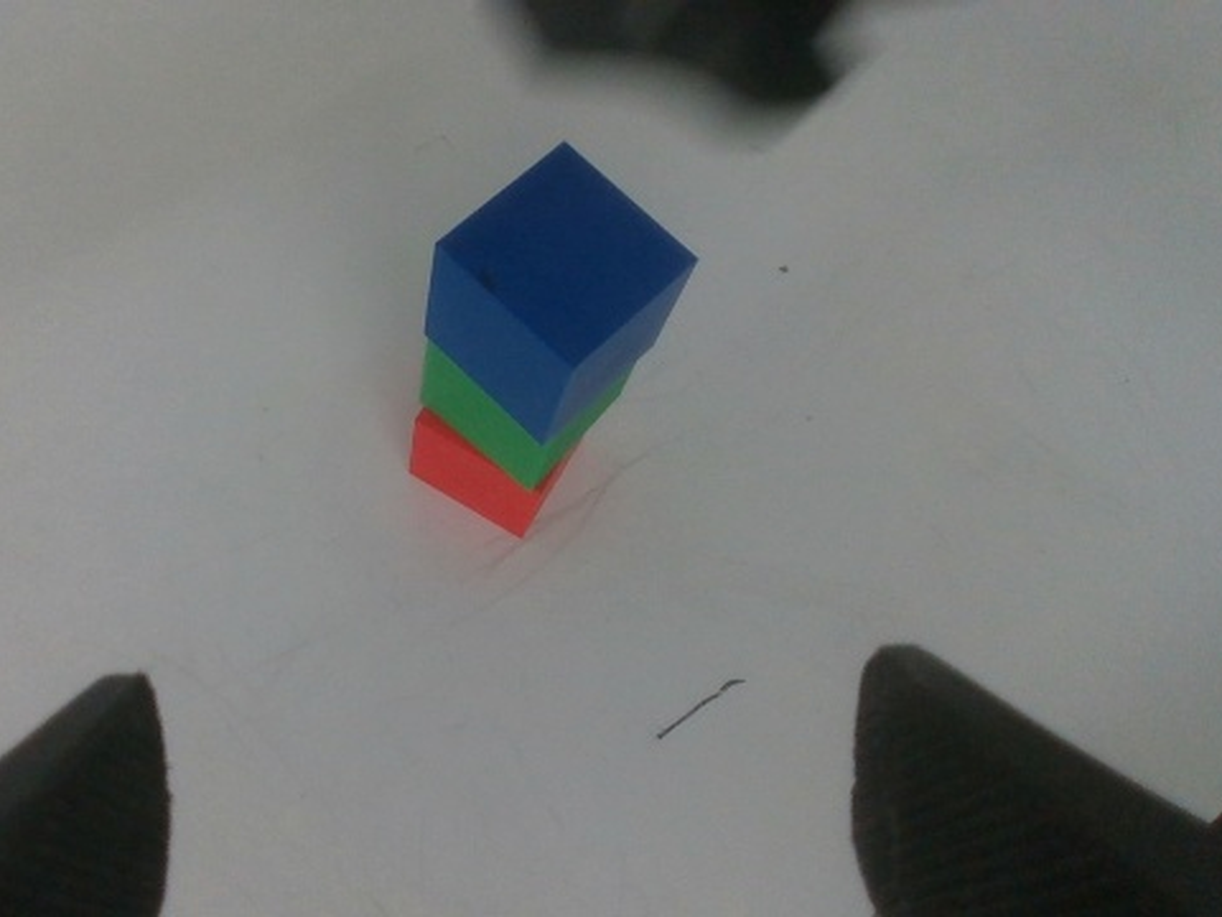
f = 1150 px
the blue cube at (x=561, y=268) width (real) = 6.7 cm.
